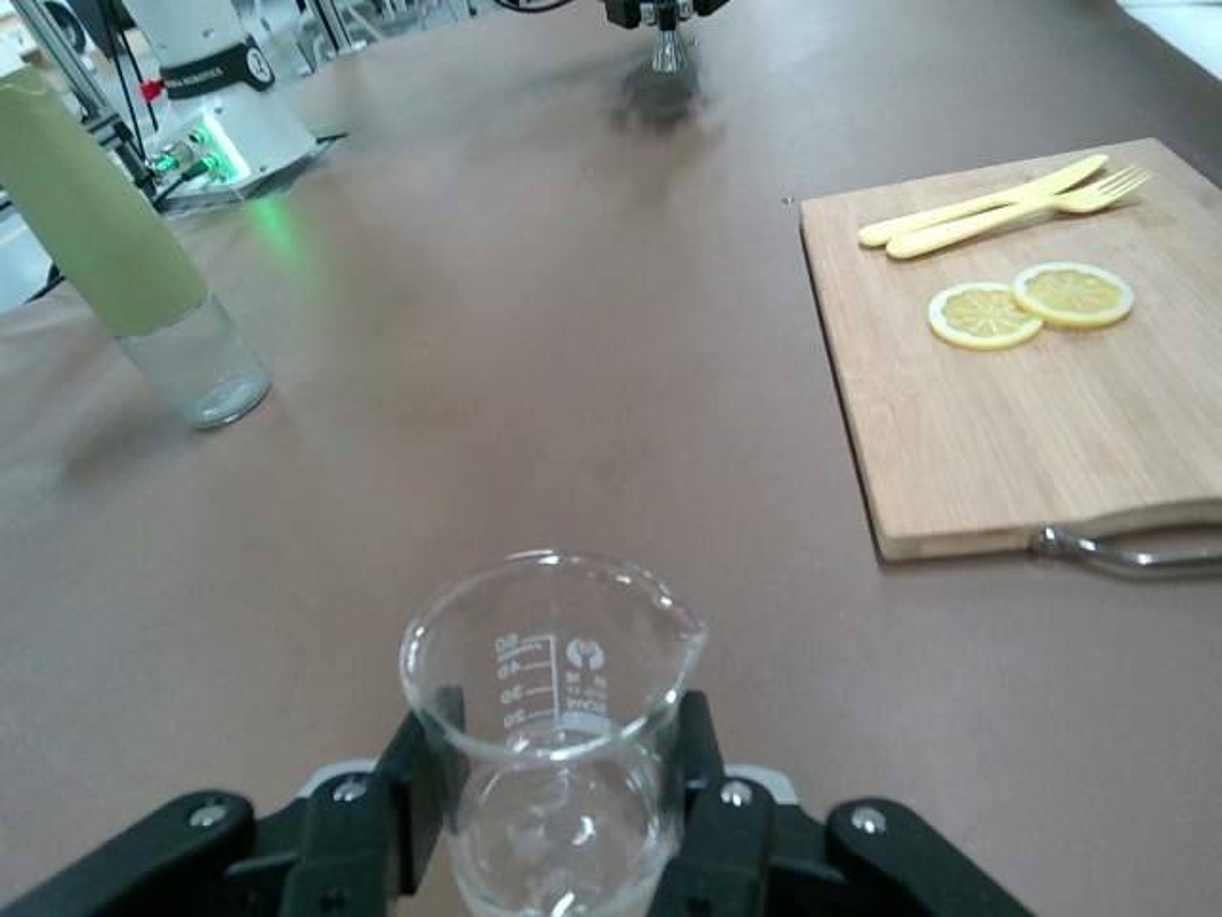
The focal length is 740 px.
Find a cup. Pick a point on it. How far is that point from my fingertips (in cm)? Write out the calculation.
Where the fingertips would meet: at (567, 730), depth ≈ 16.4 cm
Cup: at (545, 667), depth ≈ 17.3 cm
Forward = object depth - fingertip depth = 17.3 - 16.4 = 0.9 cm
Right of the fingertips ≈ -0.6 cm
Down from the fingertips ≈ -1.2 cm
Total distance = √(forward² + right² + down²) = √(0.9² + (-0.6)² + (-1.2)²) = 1.6 cm
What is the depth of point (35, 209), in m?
0.436
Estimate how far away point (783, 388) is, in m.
0.424
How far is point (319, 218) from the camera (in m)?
0.820
